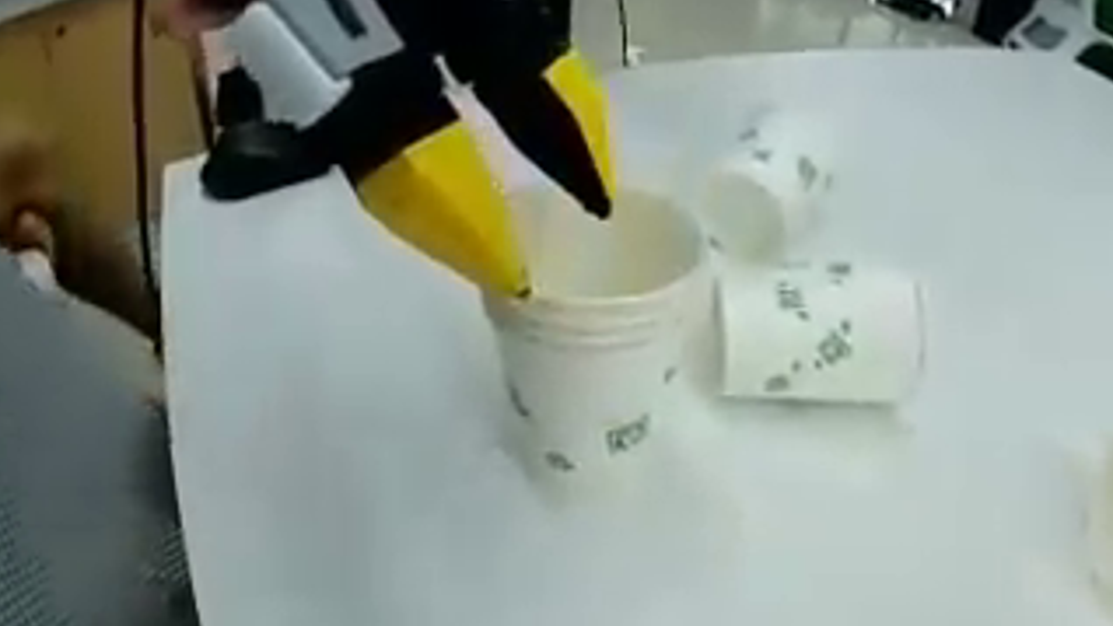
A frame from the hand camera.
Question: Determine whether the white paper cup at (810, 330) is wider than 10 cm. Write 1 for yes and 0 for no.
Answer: 0

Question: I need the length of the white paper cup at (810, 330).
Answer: 8.4 cm.

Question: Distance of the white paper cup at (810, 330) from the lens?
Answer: 29.2 cm.

